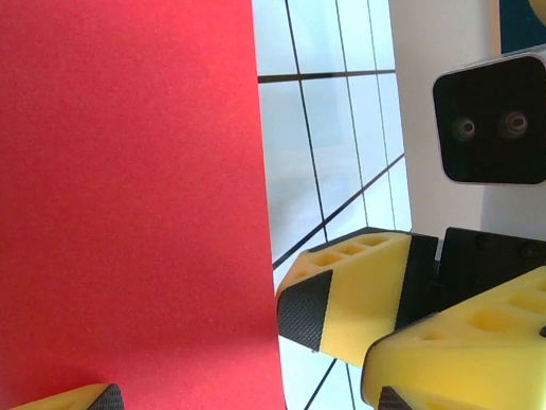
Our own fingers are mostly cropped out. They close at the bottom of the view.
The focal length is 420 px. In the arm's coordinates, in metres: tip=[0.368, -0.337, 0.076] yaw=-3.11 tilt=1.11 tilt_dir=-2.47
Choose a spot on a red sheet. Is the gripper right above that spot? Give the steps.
Red sheet: at (144, 170)
Going straight down, the gripper lands at: (70, 374)
Offset right in the image: about -0.024 m, ignoring height (the point only appears right of the landing spot because of the viewpoint)
Offset up in the image: about 0.049 m
Image right, in the arm's axes = (cos(yaw), sin(yaw)) = (cos(-3.11), sin(-3.11)) = (-1.000, -0.032)
Image up, in the arm's axes = (-sin(yaw), cos(yaw)) = (0.032, -1.000)
Move = offset right * image right + offset up * image up = -0.024 * (-1.000, -0.032) + 0.049 * (0.032, -1.000) = (0.026, -0.048) m
Target = tip + move = (0.368, -0.337) + (0.026, -0.048) = (0.394, -0.385) m
Distance to move = sqrt(0.026^2 + (-0.048)^2) = 0.055 m
Lined up (within 0.02 m)? 0.055 >= 0.02, so no
